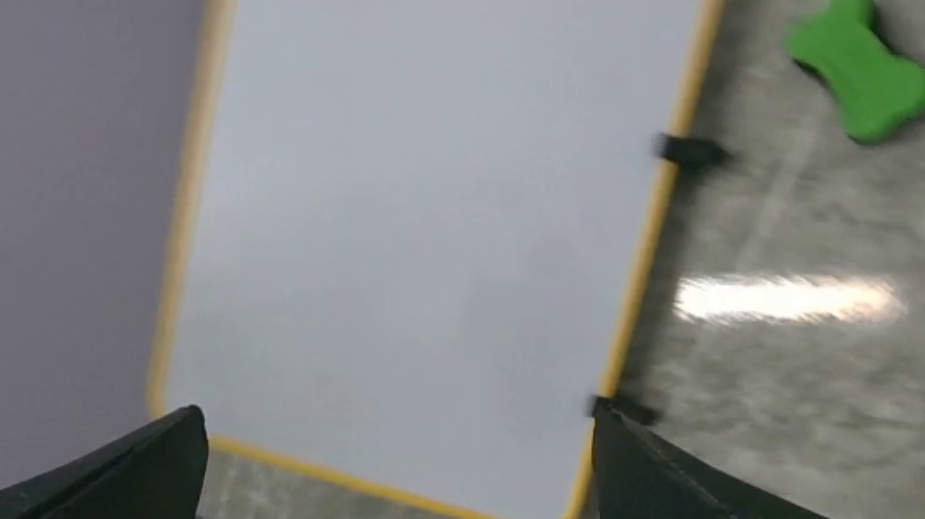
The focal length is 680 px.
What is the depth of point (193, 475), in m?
0.142
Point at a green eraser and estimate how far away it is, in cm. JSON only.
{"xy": [881, 90], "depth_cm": 30.1}
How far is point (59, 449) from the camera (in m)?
0.780
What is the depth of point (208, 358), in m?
0.429
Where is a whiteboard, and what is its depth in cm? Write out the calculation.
Location: (427, 188)
Edges: (189, 126), (652, 245)
Size in the image = sqrt((652 - 189)^2 + (245 - 126)^2) = 478 px
True size ≈ 29.1 cm
Distance = focal length * true size / size in the image = 680 * 29.1 / 478 = 41.4 cm
